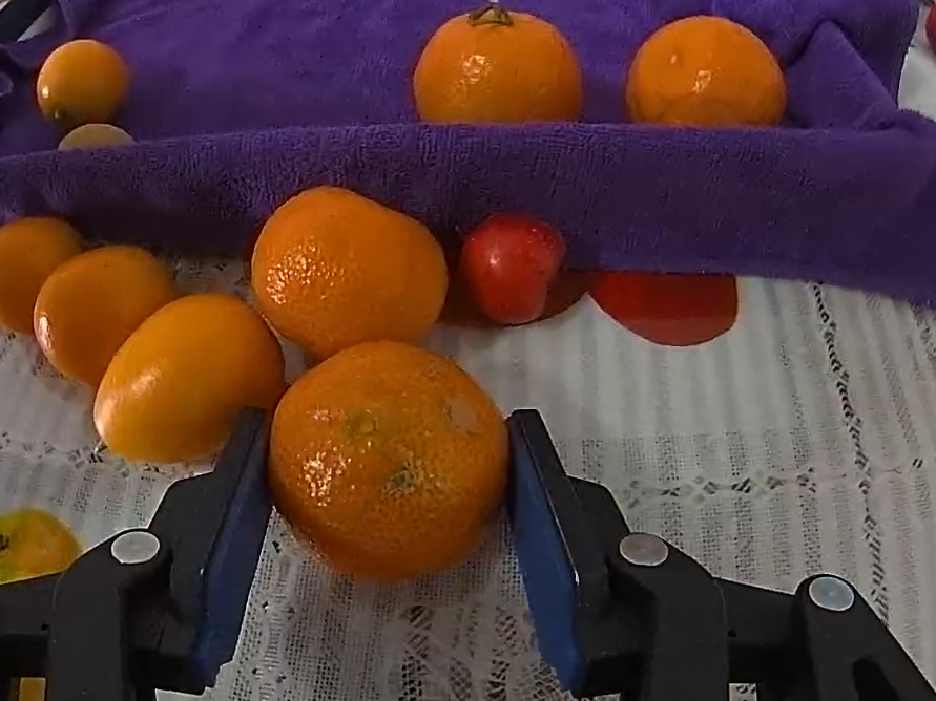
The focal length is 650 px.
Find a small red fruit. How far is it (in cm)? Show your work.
Pixel: (514, 255)
Edge pixels: (488, 316), (527, 216)
Size in pixels = √((527 − 488)² + (316 − 216)²) = 107 px
Real size ≈ 2.3 cm
Depth = focal length × real size / size in pixels = 650 × 2.3 / 107 = 14.0 cm
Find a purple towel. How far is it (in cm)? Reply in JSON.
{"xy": [269, 23], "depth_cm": 24.5}
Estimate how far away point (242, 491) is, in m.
0.089
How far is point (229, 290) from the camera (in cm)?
16.2
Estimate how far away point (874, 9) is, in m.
0.144
